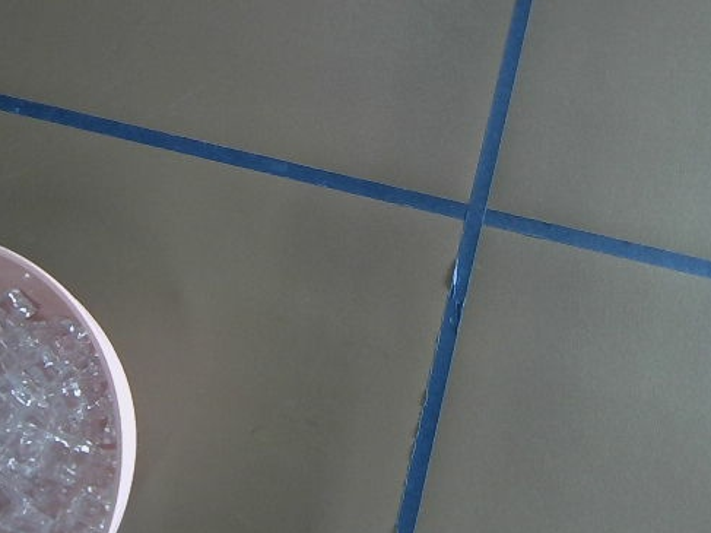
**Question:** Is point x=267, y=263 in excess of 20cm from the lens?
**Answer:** yes

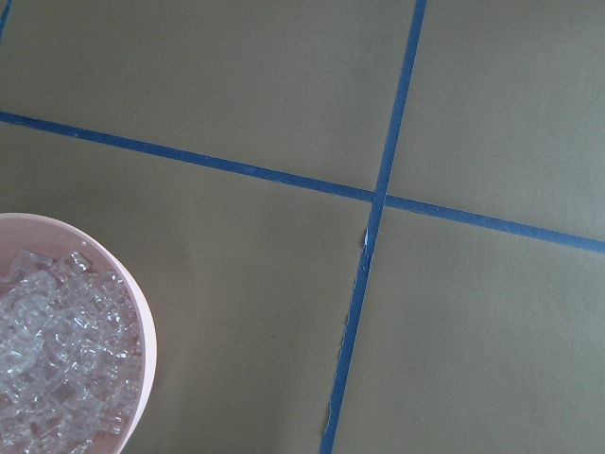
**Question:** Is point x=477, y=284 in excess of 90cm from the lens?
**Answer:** no

